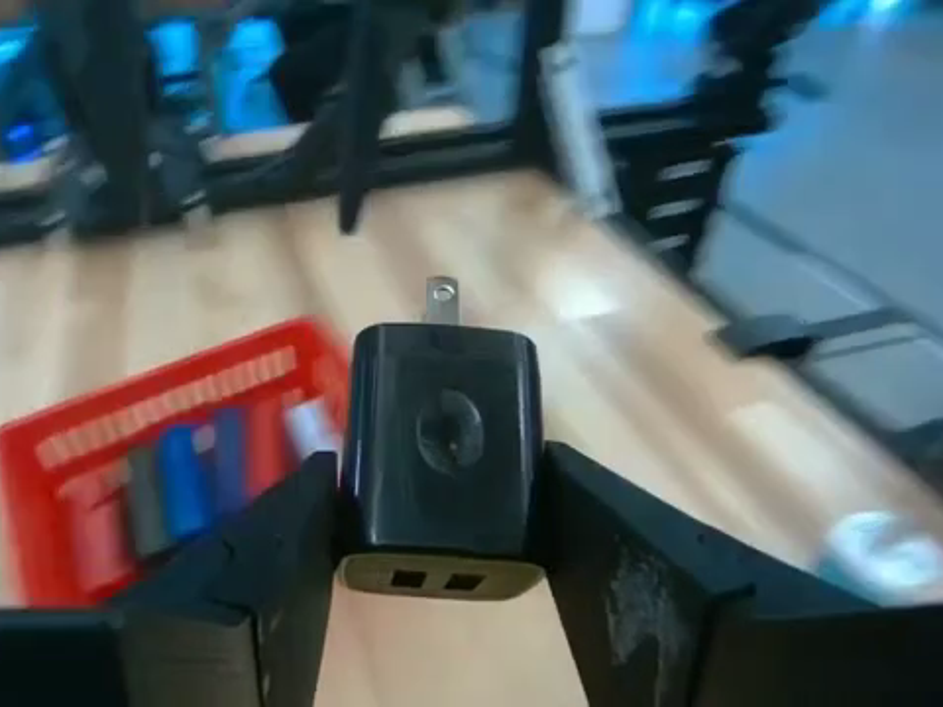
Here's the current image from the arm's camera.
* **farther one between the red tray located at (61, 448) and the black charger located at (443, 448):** The red tray
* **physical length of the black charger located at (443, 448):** 0.06 m
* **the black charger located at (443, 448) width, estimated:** 0.03 m
